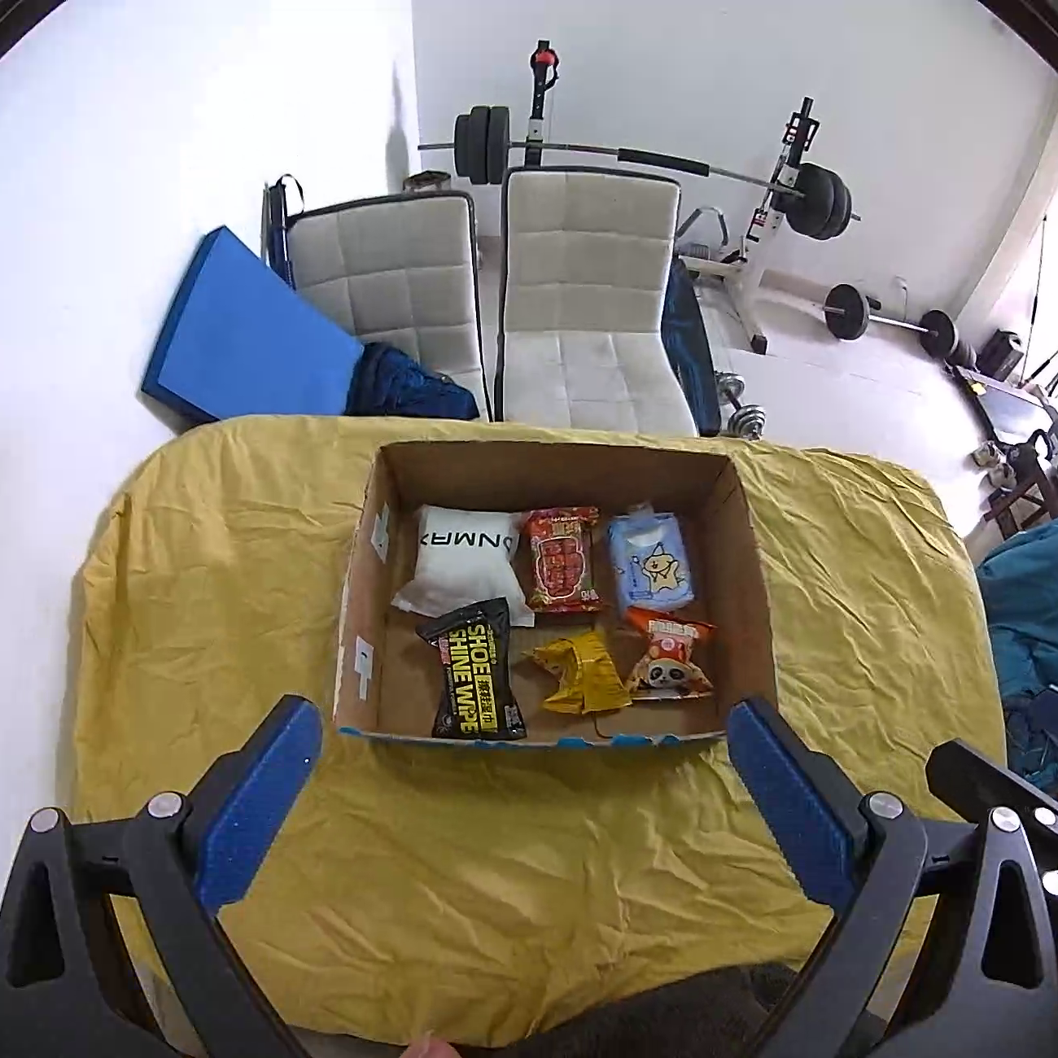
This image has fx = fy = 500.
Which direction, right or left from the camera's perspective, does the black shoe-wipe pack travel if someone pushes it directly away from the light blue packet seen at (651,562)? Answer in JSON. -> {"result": "left"}
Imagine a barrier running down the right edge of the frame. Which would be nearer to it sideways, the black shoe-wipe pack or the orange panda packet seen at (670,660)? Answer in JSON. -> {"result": "the orange panda packet"}
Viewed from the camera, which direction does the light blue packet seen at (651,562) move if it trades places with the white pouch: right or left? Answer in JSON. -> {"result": "left"}
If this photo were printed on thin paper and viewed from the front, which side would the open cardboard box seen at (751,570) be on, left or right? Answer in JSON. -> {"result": "right"}
